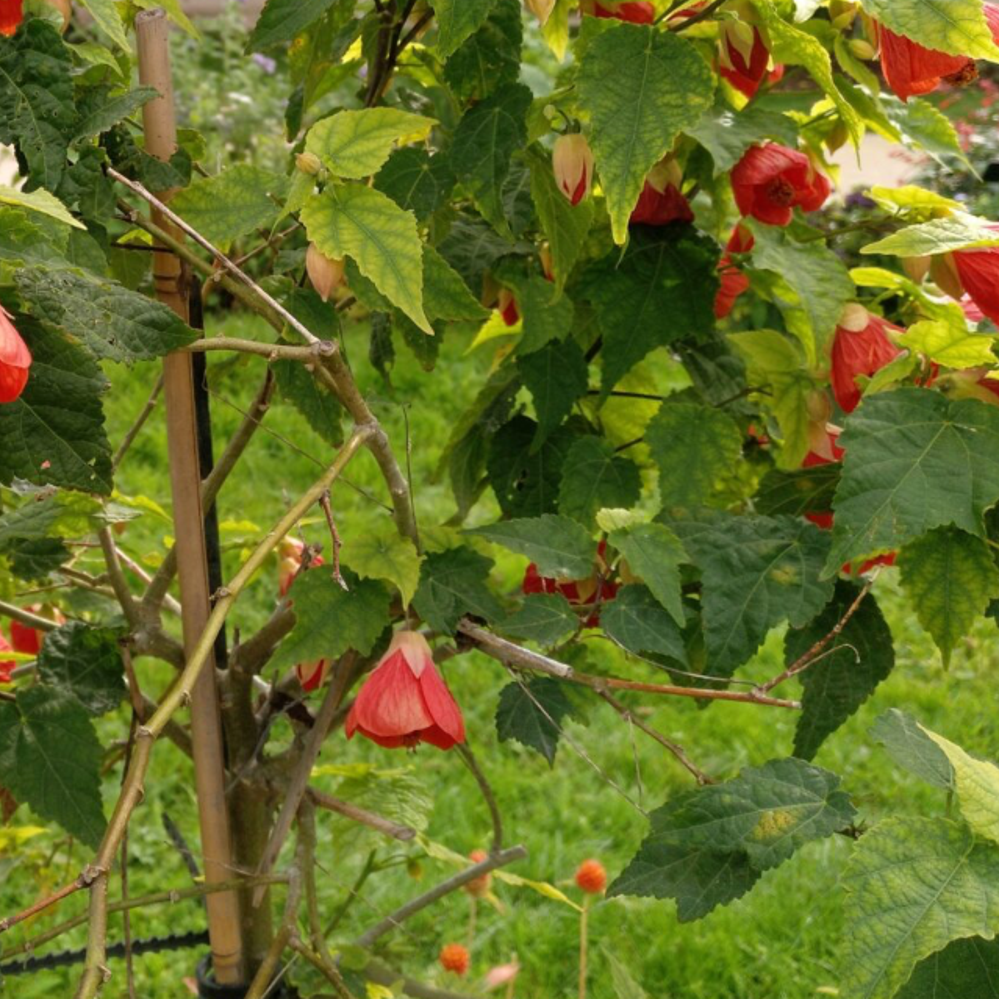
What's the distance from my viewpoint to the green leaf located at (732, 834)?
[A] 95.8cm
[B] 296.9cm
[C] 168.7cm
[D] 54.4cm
A
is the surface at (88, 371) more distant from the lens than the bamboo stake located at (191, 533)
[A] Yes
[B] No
B
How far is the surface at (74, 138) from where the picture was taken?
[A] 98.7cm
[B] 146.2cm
A
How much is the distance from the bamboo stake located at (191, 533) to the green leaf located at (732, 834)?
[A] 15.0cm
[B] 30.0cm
B
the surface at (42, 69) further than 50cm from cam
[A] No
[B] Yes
B
